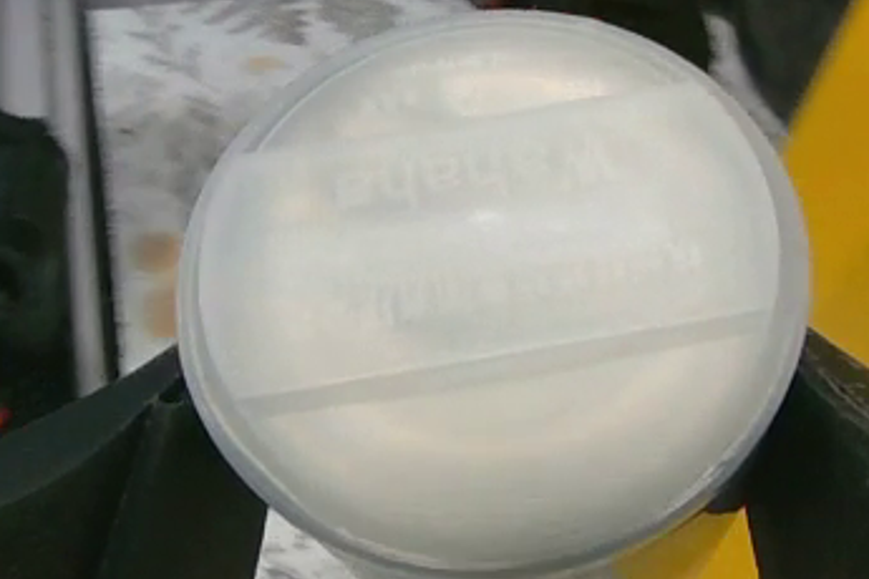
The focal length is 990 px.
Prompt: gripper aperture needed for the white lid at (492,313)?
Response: ~64 millimetres

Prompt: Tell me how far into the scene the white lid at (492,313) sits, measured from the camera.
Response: ~95 millimetres

